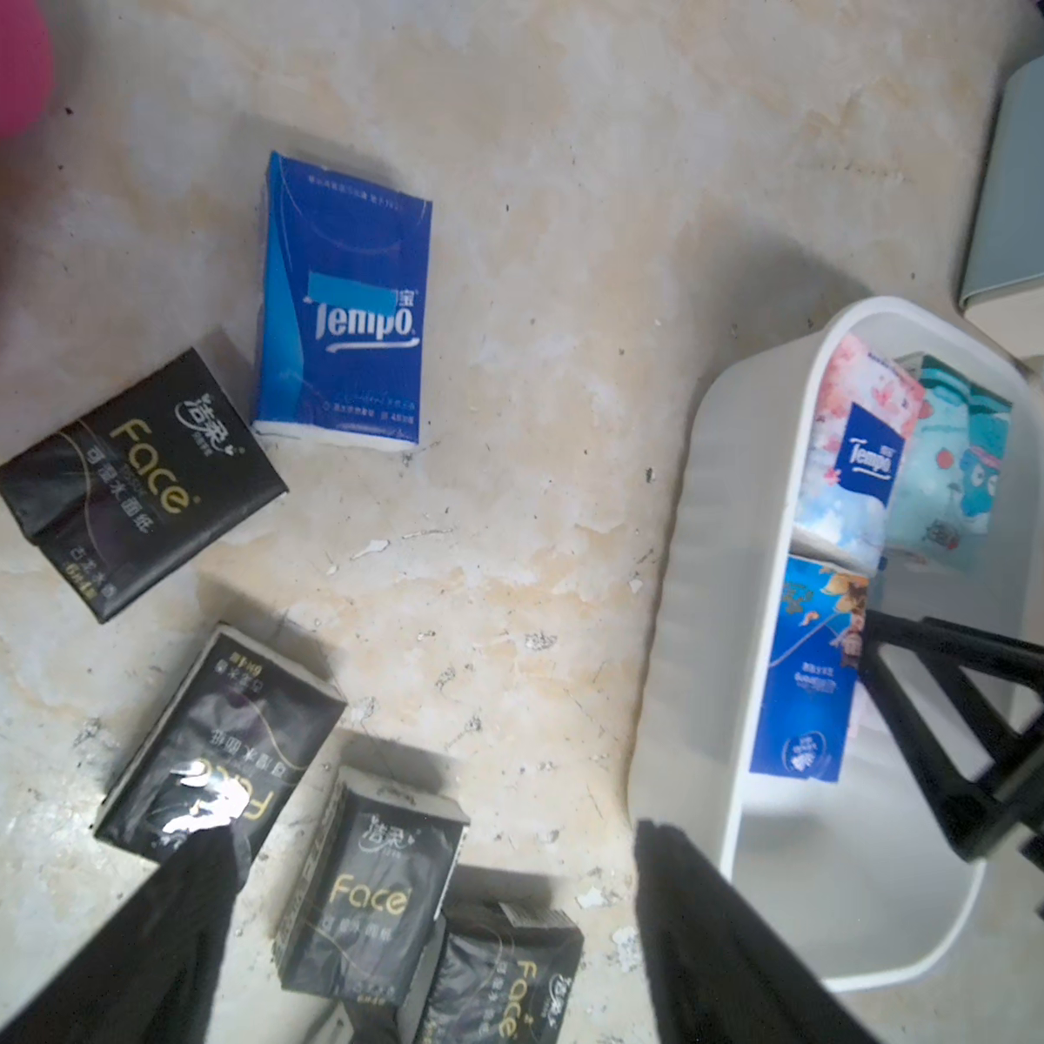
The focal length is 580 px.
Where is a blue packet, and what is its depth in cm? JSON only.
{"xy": [347, 244], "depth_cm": 17.3}
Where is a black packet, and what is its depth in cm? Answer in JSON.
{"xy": [150, 476], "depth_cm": 16.1}
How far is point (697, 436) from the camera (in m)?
0.257
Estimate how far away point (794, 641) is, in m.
0.204
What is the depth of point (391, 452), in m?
0.212
